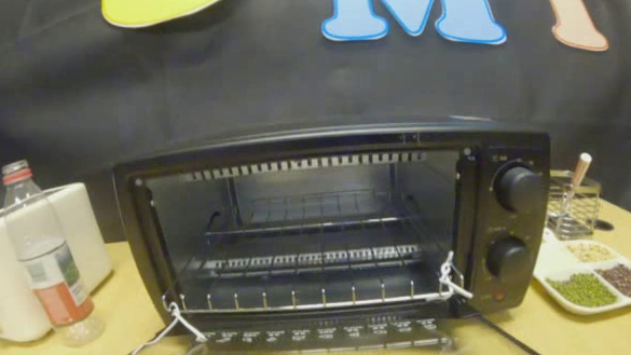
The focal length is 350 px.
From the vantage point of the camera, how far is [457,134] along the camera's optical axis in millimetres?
227

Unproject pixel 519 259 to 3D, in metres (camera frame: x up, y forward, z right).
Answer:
(-0.067, 0.236, 0.165)

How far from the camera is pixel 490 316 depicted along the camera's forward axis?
28.0 centimetres

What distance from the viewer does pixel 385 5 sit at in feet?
1.82

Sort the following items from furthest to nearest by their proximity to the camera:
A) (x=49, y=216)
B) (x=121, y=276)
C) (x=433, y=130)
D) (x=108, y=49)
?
(x=108, y=49) > (x=121, y=276) > (x=49, y=216) > (x=433, y=130)

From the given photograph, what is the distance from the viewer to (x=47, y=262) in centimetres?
27.6

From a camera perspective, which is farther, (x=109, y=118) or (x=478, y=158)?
(x=109, y=118)

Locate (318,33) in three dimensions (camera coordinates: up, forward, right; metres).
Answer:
(0.291, 0.565, 0.007)

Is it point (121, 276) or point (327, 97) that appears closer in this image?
point (121, 276)

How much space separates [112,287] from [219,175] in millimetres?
354

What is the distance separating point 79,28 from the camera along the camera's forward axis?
528mm

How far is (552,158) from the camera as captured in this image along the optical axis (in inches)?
22.91

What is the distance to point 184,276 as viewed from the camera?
30.1 centimetres

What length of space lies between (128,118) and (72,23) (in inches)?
12.07

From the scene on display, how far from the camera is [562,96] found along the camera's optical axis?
56.4cm

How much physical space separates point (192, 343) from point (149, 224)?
0.486 ft

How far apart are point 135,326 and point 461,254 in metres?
0.36

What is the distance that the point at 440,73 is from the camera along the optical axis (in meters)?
0.57

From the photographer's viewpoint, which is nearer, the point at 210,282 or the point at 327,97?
the point at 210,282

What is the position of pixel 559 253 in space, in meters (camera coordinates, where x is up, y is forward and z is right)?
(-0.092, 0.356, 0.316)

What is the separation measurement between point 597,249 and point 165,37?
0.79 meters

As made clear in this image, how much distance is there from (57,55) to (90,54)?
9.2cm

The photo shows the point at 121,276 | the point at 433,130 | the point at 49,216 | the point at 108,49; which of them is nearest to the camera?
the point at 433,130
